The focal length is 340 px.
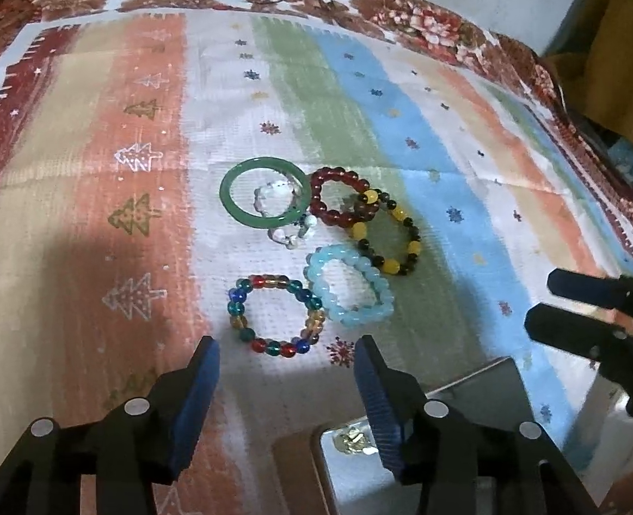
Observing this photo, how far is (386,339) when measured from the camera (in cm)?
24.1

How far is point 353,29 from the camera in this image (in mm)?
616

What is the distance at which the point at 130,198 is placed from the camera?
229 millimetres

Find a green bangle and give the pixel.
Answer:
[262, 197]

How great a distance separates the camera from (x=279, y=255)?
249 mm

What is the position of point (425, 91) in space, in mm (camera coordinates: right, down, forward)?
(203, -299, 532)

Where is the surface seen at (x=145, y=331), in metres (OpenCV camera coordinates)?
(-0.103, 0.045, 0.180)

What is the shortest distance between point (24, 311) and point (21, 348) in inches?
1.02

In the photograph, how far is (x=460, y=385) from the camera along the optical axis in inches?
6.29

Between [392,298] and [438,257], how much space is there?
0.08 m

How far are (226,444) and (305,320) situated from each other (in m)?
0.10

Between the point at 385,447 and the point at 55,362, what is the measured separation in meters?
0.19

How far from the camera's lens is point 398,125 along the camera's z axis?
422 mm

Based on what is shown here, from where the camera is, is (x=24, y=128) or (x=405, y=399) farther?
(x=24, y=128)

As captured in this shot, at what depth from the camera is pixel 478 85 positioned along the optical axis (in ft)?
2.34

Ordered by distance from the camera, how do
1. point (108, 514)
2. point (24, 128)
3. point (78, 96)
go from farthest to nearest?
point (78, 96)
point (24, 128)
point (108, 514)

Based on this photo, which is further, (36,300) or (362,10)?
(362,10)

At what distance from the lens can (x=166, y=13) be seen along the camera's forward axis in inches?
16.81

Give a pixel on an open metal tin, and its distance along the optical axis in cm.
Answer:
(394,507), 17.1 cm
